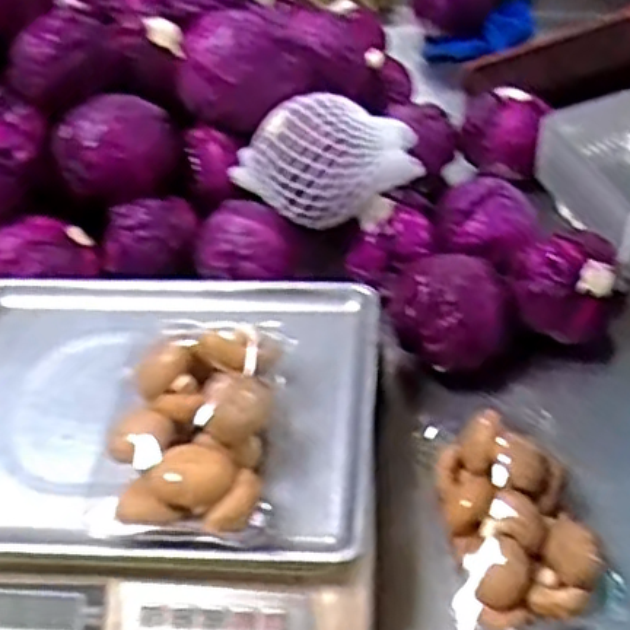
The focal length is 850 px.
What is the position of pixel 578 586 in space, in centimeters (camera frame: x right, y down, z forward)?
(19.3, 19.9, 62.3)

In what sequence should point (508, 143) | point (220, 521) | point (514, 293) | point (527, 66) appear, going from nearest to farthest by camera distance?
point (220, 521)
point (514, 293)
point (508, 143)
point (527, 66)

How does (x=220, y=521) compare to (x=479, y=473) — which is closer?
(x=220, y=521)

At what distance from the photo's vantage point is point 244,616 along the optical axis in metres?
0.59

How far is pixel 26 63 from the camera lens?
2.841 ft

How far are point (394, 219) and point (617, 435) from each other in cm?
30.0

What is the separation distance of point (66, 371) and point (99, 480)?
114mm

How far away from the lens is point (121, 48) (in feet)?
3.18

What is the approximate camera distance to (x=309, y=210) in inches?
33.01

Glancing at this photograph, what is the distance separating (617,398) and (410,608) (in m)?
0.29

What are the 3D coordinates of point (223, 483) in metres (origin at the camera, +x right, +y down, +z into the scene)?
(-0.060, 0.111, 0.572)

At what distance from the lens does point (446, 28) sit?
133.8 cm

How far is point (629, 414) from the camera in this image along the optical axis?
79.9 cm

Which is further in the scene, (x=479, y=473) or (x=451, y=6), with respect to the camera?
(x=451, y=6)

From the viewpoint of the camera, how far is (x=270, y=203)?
2.878ft

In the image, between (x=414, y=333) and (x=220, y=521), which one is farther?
(x=414, y=333)

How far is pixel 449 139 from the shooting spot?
1031 mm

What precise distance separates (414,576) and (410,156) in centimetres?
38.3

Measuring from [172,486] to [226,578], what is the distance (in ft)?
0.27

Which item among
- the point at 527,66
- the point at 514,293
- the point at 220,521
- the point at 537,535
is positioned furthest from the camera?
the point at 527,66

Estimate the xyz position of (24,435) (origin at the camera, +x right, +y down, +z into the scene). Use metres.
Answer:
(-0.223, 0.092, 0.674)

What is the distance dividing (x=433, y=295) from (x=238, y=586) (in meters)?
0.31

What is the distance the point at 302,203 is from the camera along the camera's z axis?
2.737 feet
